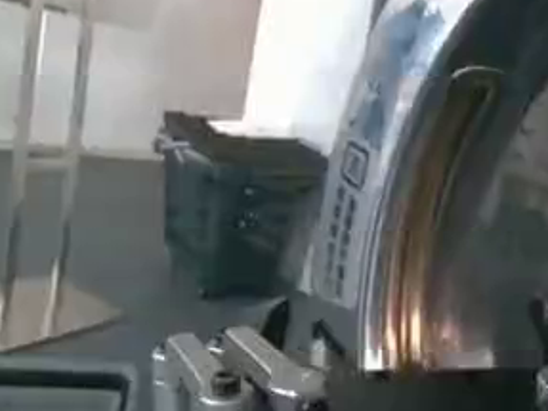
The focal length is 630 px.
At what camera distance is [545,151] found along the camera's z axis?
31.1 centimetres

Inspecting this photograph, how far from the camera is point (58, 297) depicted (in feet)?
5.130

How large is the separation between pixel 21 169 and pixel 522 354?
1.272 metres

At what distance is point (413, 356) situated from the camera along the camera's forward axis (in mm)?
343

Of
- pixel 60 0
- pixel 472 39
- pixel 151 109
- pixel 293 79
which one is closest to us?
pixel 472 39

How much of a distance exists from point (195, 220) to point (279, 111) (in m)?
0.497

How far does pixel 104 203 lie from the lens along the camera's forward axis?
2493 millimetres

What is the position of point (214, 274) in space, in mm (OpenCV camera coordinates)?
(-142, 174, 1690)

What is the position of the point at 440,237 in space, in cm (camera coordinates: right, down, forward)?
(9.0, 1.8, 33.6)

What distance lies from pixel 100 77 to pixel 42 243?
1.451 meters

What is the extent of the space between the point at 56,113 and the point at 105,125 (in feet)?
0.837

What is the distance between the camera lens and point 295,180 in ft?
5.514

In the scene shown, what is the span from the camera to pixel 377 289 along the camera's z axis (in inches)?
13.11

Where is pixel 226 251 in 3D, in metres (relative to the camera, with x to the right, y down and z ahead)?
(-0.113, 0.115, 1.679)

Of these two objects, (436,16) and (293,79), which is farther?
(293,79)

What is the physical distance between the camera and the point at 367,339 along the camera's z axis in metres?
0.335

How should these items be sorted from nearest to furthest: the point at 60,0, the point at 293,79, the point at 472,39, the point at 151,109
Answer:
the point at 472,39 < the point at 60,0 < the point at 293,79 < the point at 151,109

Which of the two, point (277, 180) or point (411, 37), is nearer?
point (411, 37)

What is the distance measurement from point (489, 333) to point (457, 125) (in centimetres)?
11.7

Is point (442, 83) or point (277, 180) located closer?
point (442, 83)

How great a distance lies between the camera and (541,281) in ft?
1.071

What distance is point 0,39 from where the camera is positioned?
3.005m

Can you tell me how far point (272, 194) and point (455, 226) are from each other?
1.350m
